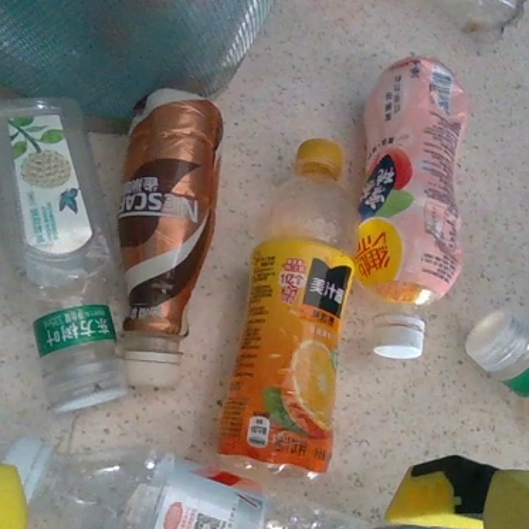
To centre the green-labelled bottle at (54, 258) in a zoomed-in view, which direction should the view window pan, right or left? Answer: left
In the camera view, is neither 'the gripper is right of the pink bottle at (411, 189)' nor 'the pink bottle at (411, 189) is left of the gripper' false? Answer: no
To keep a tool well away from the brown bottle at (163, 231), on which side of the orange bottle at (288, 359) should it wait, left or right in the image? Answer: right
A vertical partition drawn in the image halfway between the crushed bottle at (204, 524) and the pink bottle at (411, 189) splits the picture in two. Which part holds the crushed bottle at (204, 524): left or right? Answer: left
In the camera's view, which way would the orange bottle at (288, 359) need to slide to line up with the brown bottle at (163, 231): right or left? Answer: left
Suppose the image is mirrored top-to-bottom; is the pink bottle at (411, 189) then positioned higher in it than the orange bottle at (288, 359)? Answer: no
